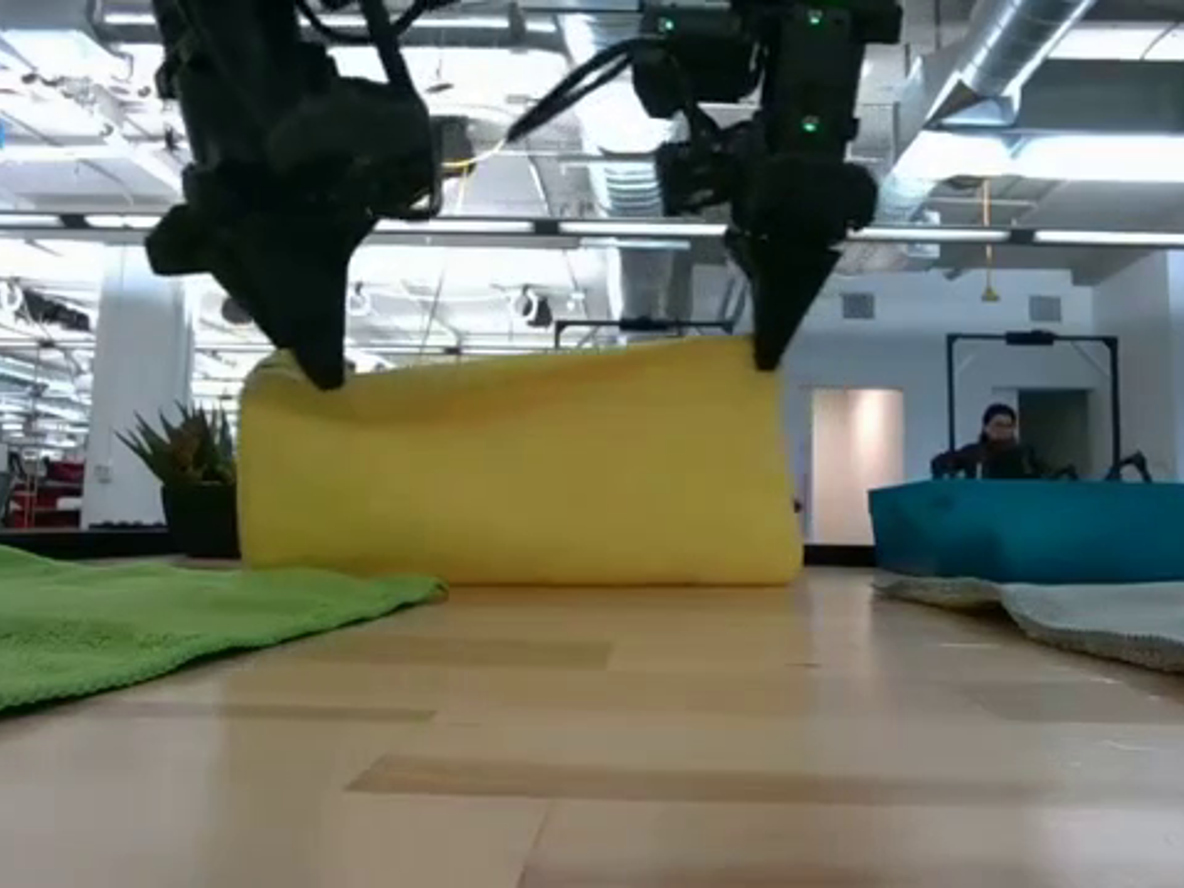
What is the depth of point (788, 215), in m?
0.454
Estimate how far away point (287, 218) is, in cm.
32.3
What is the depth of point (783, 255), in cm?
46.2
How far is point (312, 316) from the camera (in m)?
0.351
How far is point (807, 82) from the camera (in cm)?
45.0
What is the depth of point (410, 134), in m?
0.302
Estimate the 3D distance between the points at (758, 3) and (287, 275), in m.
0.324
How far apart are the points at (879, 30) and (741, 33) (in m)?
0.080
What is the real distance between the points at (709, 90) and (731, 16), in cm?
4.1
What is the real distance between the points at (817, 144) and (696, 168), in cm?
7.2
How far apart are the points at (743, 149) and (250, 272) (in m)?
0.269
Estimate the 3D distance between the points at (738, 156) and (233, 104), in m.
0.255
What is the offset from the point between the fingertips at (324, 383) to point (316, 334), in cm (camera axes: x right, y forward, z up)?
0.1, -1.1, 2.1
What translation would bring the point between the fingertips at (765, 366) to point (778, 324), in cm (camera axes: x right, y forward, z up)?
0.5, -1.3, 2.4
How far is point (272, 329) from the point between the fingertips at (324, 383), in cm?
3.1
